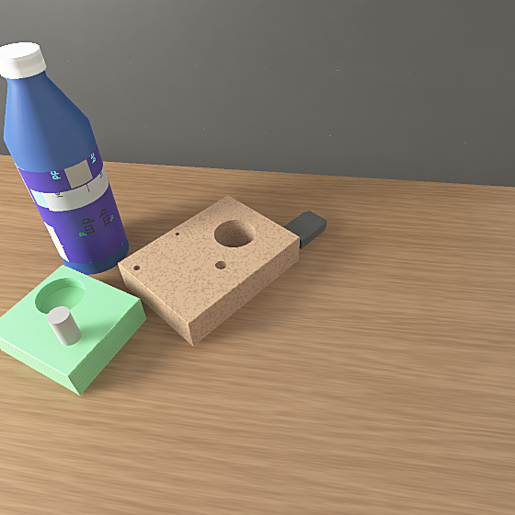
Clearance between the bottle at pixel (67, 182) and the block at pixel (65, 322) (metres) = 0.014
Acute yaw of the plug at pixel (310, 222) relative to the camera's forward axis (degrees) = 46
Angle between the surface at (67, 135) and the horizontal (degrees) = 64
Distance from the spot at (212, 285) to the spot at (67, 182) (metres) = 0.138
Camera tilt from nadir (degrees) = 45
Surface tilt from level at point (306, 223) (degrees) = 0
